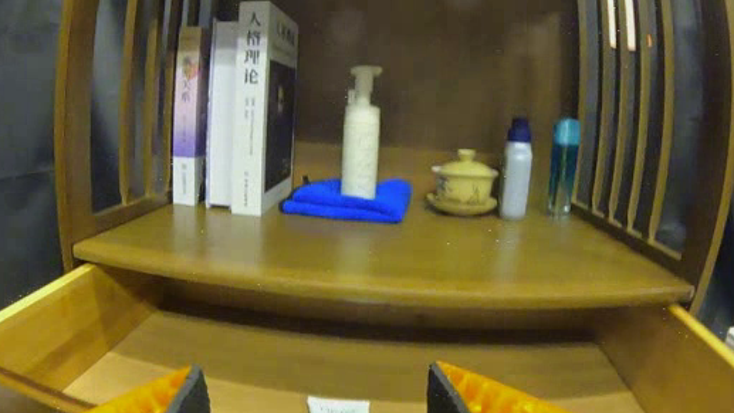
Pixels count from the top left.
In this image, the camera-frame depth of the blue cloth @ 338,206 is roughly 0.532 meters.
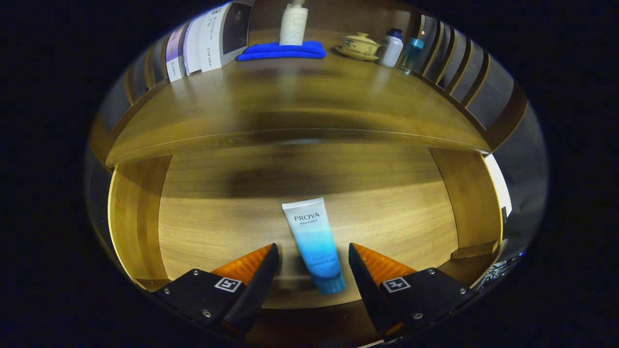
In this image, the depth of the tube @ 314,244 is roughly 0.140 meters.
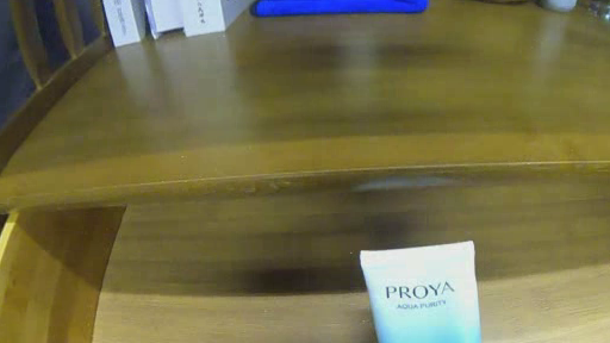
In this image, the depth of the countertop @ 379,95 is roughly 0.192 meters.
